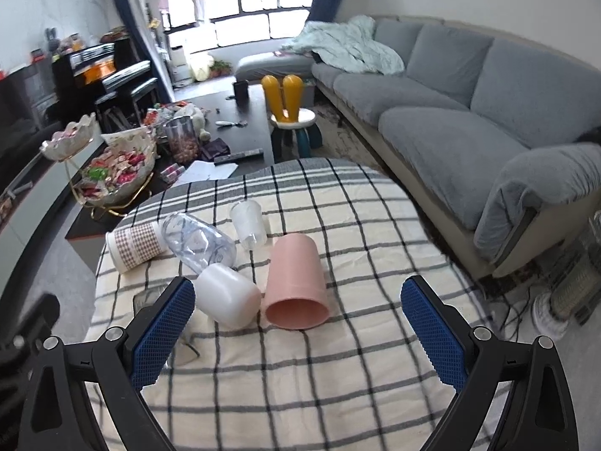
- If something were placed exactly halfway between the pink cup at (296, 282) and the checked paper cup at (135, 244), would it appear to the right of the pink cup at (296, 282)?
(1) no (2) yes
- 1
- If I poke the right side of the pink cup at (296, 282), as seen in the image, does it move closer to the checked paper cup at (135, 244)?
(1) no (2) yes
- 2
